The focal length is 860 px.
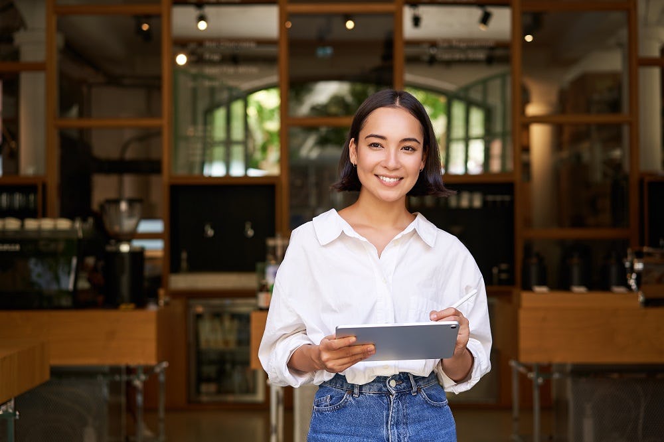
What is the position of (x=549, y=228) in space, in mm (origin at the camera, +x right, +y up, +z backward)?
(1508, -53, -5980)

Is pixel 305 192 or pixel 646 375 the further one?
pixel 305 192

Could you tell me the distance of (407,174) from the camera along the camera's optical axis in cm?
191

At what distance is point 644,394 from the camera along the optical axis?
4.38 m

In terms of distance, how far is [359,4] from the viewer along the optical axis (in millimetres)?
6043

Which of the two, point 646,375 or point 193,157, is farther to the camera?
point 193,157

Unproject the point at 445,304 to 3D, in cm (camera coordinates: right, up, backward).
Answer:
(25, -18, -191)

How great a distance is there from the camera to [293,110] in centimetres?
609

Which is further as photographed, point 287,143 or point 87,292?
point 287,143

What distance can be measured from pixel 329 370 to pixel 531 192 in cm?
452

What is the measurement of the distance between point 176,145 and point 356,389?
14.6 ft

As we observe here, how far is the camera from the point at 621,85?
6.03m

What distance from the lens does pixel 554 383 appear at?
4.70 m

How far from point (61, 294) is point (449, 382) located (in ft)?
10.1

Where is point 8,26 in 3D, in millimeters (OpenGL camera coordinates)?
(-2271, 1370, -6062)

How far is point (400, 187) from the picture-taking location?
1913 millimetres

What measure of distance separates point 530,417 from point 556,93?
225 centimetres

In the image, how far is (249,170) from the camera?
6.08 m

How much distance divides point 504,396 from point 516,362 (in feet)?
4.05

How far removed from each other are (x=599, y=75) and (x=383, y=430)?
4784mm

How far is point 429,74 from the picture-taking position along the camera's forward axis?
239 inches
